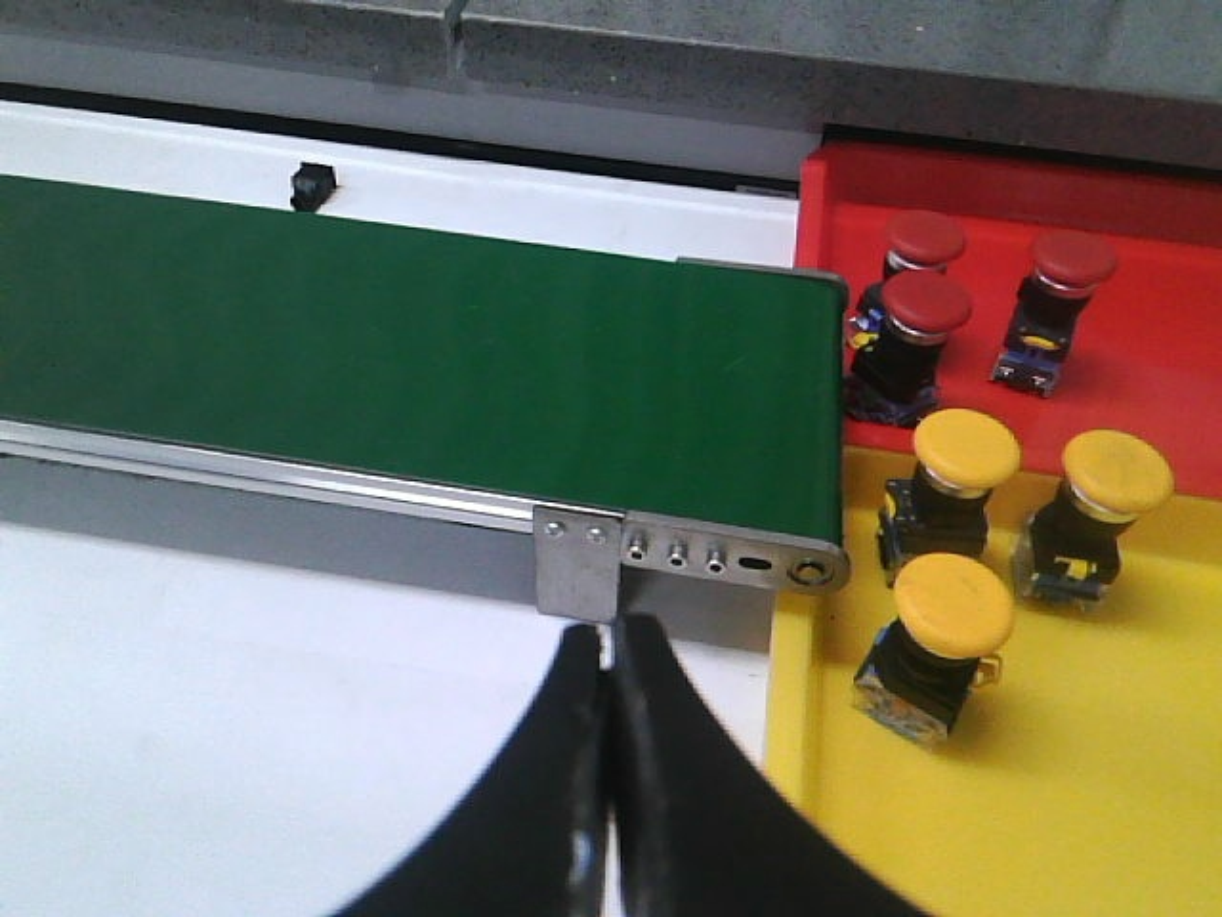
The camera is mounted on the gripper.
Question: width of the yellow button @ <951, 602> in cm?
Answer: 3.7

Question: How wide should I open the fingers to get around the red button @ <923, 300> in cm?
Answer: 3.6

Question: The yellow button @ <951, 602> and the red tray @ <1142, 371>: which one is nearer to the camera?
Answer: yellow button

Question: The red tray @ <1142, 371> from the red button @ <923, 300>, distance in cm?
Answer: 16.6

